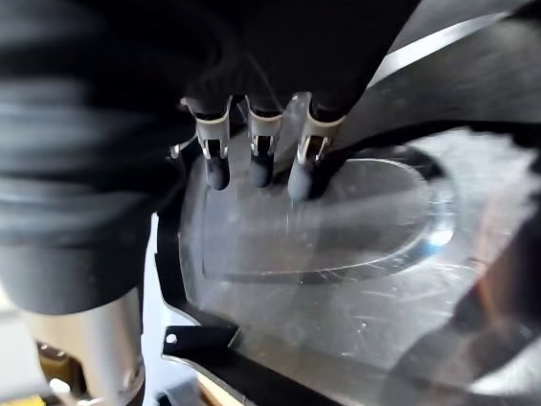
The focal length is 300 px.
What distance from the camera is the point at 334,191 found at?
0.160 meters

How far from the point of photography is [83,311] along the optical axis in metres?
0.060

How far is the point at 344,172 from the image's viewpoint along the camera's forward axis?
0.518ft

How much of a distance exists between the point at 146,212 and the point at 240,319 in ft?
0.484

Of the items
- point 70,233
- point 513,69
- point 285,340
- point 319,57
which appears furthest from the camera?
point 285,340

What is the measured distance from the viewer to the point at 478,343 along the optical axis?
0.109 meters

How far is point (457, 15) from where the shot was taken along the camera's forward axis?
0.124 metres

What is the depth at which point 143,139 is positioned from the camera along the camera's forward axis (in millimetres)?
53

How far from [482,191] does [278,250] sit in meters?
0.100

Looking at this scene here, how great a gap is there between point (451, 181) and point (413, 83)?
0.045 metres

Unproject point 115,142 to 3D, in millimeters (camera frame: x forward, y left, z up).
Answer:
(49, 26, 10)

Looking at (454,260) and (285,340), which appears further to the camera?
(285,340)

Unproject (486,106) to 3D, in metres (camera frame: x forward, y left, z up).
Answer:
(0.119, -0.077, 0.034)

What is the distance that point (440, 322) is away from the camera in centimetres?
11.8

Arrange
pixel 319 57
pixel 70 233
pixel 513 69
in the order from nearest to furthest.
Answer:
pixel 70 233, pixel 319 57, pixel 513 69

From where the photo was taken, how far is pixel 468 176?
0.393 feet

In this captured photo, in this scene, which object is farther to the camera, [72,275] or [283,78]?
[283,78]

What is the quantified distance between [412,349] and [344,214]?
6.5cm

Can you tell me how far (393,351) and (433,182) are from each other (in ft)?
0.234

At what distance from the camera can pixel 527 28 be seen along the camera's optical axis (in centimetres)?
11.2

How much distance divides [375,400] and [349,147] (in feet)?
0.375

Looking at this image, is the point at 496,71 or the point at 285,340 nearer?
the point at 496,71

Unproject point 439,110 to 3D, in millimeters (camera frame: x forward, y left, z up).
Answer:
(129, -66, 36)
